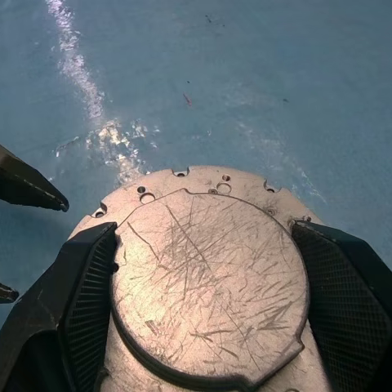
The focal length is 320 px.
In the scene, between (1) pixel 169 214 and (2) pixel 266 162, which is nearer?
(1) pixel 169 214

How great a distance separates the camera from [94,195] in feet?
0.55

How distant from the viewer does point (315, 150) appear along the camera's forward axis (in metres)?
0.19

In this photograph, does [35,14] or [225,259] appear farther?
[35,14]

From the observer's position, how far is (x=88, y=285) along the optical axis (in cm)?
7.3

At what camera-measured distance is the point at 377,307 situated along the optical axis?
0.07m

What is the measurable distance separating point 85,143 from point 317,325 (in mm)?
153

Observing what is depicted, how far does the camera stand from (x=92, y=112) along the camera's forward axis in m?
0.20

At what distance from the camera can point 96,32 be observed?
0.800 feet

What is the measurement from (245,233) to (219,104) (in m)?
0.13

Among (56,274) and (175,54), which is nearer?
(56,274)

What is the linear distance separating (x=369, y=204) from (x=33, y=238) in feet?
0.56

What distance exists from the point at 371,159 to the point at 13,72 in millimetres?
238

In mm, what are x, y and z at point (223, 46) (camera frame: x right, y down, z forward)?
(20, -109, 238)

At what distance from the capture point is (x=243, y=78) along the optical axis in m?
0.22

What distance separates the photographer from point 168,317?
79mm

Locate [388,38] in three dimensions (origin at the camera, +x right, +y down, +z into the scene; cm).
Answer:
(13.8, -11.4, 24.3)

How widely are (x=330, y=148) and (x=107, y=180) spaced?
0.13m

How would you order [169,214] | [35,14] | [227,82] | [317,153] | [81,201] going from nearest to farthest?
[169,214] < [81,201] < [317,153] < [227,82] < [35,14]

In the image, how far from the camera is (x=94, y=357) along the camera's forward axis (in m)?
0.07

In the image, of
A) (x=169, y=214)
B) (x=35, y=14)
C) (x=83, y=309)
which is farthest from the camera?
(x=35, y=14)

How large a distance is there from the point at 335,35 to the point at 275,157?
12.5cm

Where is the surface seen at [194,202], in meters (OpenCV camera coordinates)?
(-0.001, 0.002, 0.102)
